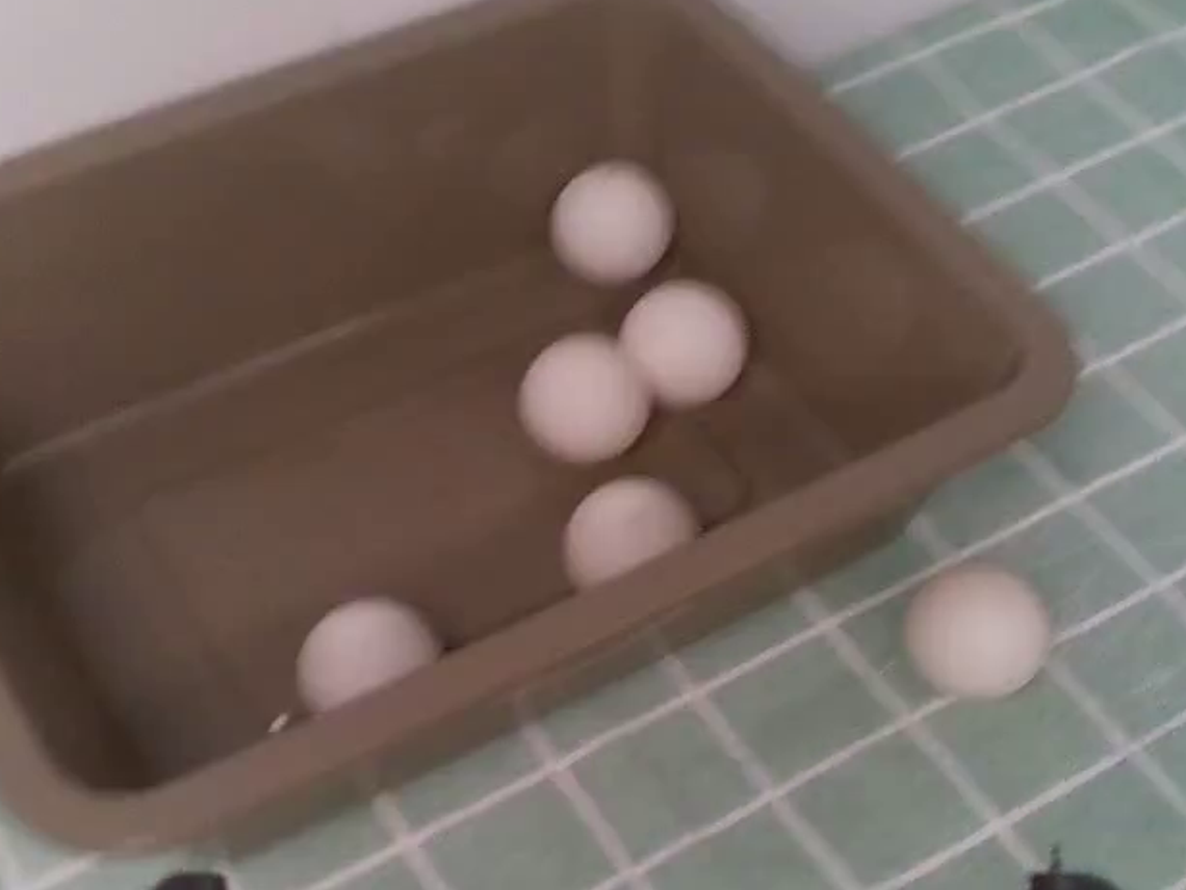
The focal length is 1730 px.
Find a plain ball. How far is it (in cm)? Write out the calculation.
Location: (977, 623)
Edge pixels: (905, 630), (1050, 630)
Apparent span = 1050 - 905 = 145 px
Physical span ≈ 4.0 cm
Depth = focal length * physical span / apparent span = 1730 * 4.0 / 145 = 47.7 cm
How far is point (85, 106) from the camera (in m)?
0.497
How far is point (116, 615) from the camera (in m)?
0.521
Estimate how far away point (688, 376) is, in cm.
53.6
